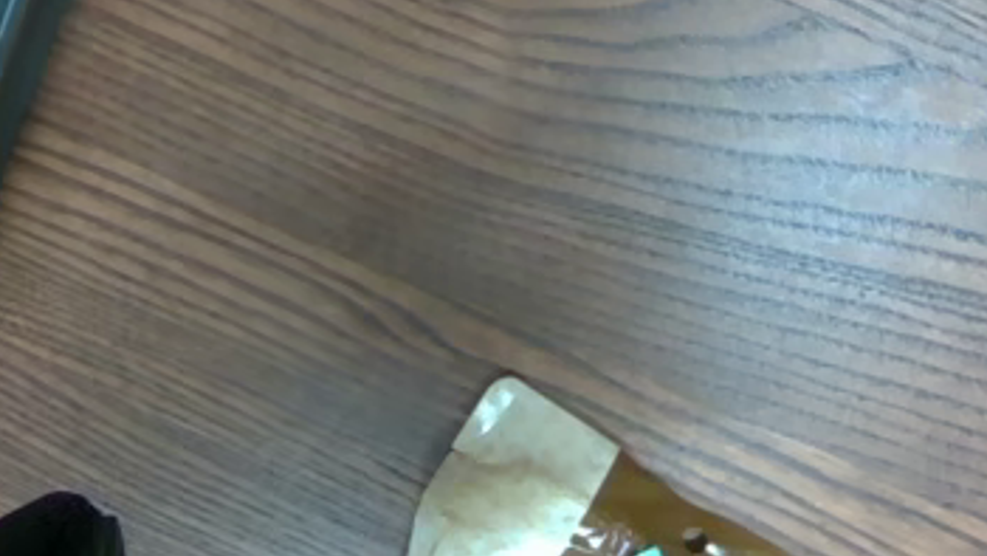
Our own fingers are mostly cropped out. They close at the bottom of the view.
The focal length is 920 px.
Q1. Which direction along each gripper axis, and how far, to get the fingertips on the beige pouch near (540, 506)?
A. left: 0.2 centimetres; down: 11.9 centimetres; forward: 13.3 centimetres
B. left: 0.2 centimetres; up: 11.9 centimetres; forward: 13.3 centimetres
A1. A.

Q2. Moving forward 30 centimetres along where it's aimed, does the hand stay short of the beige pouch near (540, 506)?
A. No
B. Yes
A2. A.

